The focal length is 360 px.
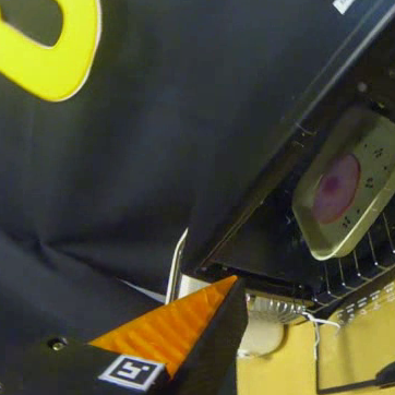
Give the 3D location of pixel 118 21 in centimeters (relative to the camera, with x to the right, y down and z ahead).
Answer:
(-13.7, -27.4, 44.4)

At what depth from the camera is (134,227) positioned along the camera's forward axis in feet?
2.660

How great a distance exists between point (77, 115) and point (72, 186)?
0.216 metres

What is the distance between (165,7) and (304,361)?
568 mm

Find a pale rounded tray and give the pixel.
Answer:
[349,182]

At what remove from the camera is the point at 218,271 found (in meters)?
0.336

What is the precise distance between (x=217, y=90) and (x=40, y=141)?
0.411 m

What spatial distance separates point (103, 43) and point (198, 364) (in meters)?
0.516

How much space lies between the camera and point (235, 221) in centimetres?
26.5

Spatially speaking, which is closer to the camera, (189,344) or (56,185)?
(189,344)

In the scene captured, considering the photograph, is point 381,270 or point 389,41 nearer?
point 389,41

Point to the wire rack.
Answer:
(386,244)

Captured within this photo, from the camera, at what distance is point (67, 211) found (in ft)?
2.625

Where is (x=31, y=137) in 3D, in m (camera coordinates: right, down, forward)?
(-0.364, -0.117, 0.678)

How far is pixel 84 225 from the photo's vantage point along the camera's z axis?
816 mm

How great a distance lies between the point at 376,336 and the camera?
0.961 feet

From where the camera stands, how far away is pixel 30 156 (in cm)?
72.2

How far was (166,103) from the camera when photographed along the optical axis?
1.788 ft

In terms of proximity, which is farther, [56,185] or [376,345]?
[56,185]
